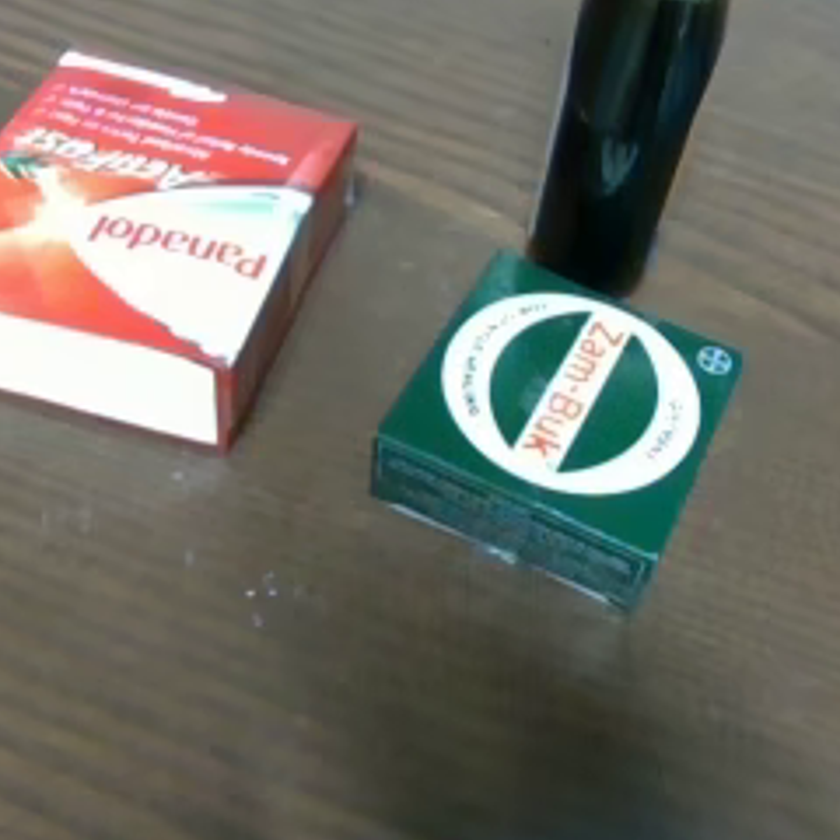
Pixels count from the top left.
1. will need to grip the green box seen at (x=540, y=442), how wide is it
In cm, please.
~6.2 cm
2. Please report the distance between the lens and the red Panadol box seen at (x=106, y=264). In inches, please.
~9.2 in
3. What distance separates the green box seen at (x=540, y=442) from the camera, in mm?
~234 mm
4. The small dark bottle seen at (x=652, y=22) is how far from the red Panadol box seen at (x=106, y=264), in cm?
~12.4 cm
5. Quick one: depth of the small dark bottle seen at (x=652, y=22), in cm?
~23.7 cm
